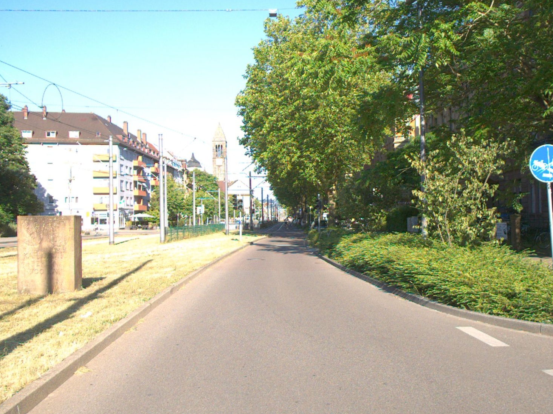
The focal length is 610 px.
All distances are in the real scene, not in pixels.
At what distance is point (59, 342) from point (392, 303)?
6.37 metres

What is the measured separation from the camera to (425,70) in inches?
678

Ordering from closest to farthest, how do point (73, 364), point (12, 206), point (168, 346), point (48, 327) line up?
point (73, 364), point (168, 346), point (48, 327), point (12, 206)

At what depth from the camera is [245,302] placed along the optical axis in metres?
11.9

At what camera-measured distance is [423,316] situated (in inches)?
389

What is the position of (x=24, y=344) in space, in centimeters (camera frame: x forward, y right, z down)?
(753, -307, 160)

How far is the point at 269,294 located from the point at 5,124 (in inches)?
2566

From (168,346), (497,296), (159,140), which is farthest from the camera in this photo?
(159,140)

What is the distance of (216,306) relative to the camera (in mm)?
11341

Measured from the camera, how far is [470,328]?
28.5 feet

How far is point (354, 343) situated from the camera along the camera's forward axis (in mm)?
7675

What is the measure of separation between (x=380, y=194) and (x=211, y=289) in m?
13.2

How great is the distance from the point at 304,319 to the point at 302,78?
11.9m

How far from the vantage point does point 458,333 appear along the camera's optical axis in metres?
8.42

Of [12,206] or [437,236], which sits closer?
[437,236]

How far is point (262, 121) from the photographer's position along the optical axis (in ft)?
144

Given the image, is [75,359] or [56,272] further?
[56,272]

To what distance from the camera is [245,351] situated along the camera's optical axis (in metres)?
7.25

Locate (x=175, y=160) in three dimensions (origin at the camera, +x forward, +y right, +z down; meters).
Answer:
(43.25, -7.10, -3.15)

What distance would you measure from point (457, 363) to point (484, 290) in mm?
3299

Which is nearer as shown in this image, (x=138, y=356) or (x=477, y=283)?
(x=138, y=356)

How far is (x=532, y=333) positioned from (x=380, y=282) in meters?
6.33

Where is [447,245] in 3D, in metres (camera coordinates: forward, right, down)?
(13.04, 3.69, 0.78)
